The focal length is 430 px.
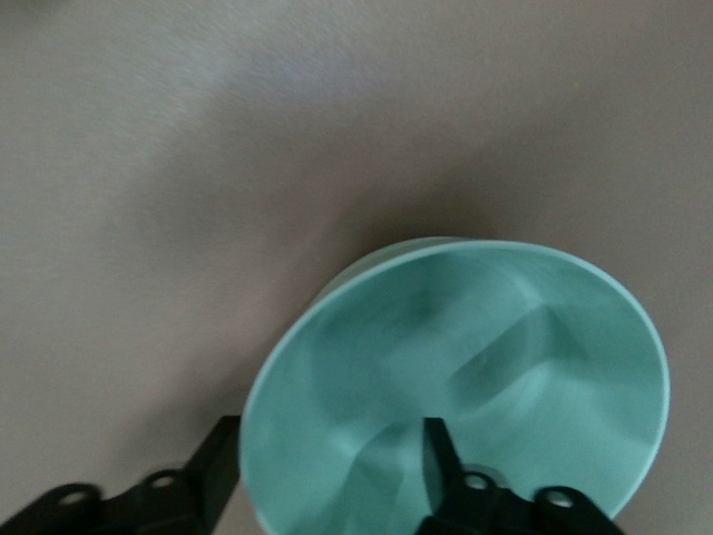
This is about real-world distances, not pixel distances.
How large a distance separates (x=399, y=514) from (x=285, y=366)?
0.236 ft

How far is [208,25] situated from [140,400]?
0.399 ft

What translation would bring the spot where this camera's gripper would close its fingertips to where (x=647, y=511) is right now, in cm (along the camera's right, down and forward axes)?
(14.1, 4.6, 3.0)

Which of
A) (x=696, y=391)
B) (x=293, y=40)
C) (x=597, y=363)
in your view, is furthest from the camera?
(x=696, y=391)

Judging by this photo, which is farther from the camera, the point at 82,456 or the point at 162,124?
the point at 82,456

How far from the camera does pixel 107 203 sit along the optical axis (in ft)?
0.41

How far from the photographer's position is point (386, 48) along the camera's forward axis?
0.391ft

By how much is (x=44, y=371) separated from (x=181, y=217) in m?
0.07

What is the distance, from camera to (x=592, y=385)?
14.6 cm

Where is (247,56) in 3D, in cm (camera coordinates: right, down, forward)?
(-3.0, -5.9, 11.6)

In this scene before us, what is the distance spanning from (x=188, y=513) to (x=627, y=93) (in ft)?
0.54

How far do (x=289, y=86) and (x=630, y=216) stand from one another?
0.12m

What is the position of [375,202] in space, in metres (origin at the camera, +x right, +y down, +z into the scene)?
(0.005, -0.022, 0.134)

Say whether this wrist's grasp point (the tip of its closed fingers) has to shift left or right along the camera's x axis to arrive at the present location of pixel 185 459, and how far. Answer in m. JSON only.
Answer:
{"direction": "left", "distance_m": 0.055}

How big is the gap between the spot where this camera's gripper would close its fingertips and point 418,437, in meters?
0.03

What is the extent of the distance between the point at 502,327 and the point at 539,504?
62 millimetres

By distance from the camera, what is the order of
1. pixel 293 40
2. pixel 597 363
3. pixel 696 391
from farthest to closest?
1. pixel 696 391
2. pixel 597 363
3. pixel 293 40

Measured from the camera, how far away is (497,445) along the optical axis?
0.17 meters

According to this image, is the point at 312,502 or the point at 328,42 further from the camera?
the point at 312,502

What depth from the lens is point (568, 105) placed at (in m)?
0.13

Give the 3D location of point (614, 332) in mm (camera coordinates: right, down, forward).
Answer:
(77, 18, 130)

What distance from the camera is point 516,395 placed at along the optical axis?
162mm

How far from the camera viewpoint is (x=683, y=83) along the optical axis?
13.0 centimetres

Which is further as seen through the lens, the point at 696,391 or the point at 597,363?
the point at 696,391

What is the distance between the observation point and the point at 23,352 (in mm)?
140

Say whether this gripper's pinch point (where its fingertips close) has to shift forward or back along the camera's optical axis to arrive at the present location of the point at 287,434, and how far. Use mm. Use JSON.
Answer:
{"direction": "back", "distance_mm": 19}

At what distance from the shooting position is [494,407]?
0.537ft
